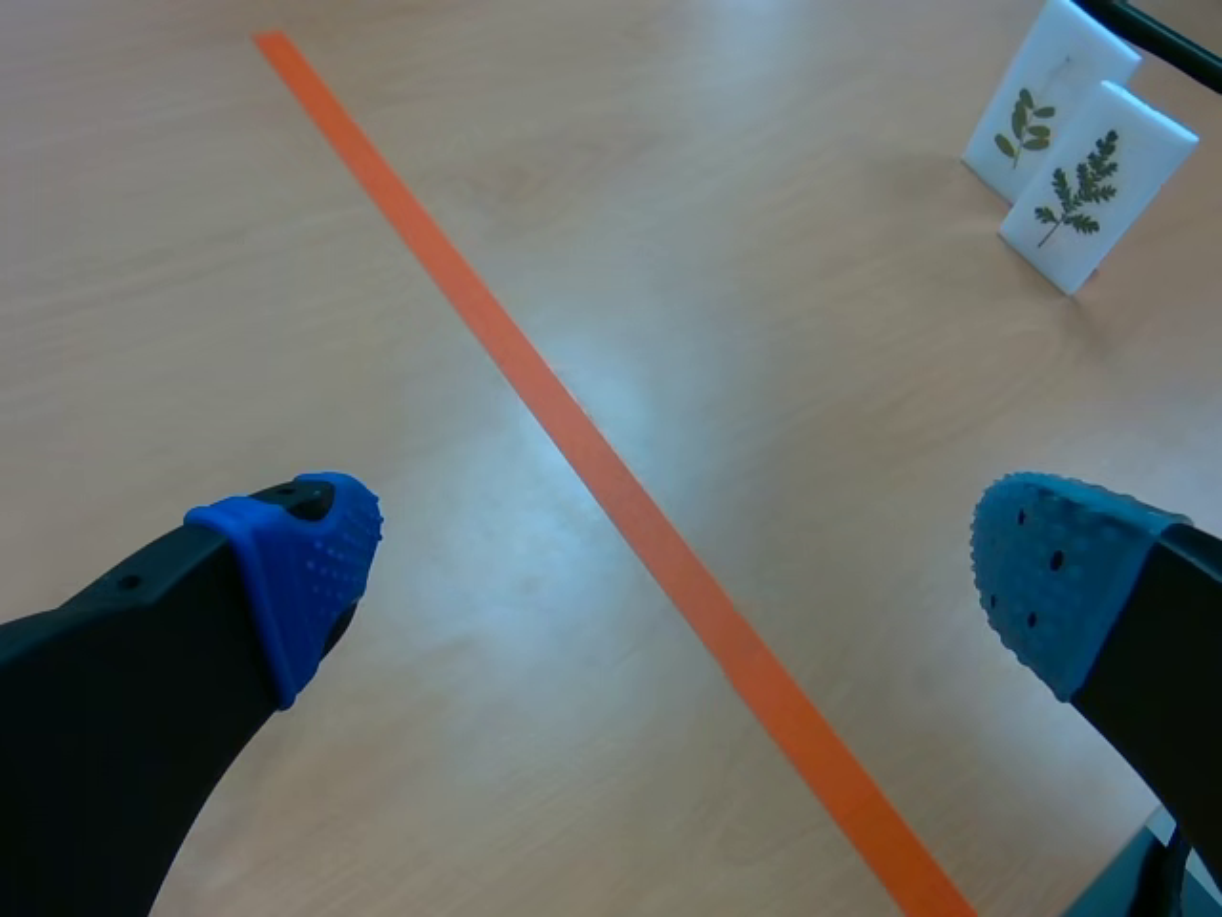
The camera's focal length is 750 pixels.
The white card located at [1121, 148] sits 33.6 centimetres from the camera.
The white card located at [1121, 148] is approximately 5.1 centimetres in width.
